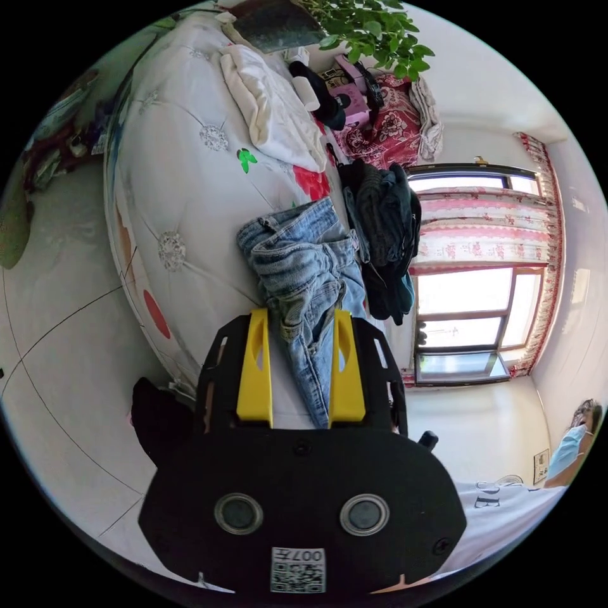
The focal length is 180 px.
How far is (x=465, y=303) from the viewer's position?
1.722 meters

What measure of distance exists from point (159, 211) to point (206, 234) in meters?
0.048

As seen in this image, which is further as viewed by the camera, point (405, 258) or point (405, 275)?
point (405, 275)

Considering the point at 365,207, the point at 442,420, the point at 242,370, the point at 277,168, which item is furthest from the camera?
the point at 442,420

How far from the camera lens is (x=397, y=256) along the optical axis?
60.0 cm

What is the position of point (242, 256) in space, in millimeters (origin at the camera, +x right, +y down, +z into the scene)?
(-55, -46, 148)

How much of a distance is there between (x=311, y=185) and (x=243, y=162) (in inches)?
7.74

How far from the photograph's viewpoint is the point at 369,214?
509mm

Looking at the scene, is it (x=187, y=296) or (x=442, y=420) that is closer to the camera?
(x=187, y=296)

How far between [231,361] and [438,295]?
8.145 feet

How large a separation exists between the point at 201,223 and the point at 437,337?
110.91 inches

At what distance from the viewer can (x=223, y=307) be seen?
14.0cm

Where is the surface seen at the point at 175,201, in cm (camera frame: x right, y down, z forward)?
(-9.9, -8.3, 10.0)

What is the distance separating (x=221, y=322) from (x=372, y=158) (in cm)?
114.5

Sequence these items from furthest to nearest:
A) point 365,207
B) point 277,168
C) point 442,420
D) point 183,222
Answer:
point 442,420 → point 365,207 → point 277,168 → point 183,222

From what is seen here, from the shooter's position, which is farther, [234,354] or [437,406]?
[437,406]

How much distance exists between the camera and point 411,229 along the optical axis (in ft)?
1.562

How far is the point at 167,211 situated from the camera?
0.101 meters

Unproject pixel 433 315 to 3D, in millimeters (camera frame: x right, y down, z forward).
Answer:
(1679, 83, 1985)

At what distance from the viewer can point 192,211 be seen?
10.9 cm

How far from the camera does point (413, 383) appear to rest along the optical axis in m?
2.072

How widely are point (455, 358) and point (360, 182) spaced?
2707 millimetres

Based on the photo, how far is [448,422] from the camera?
1.480 meters
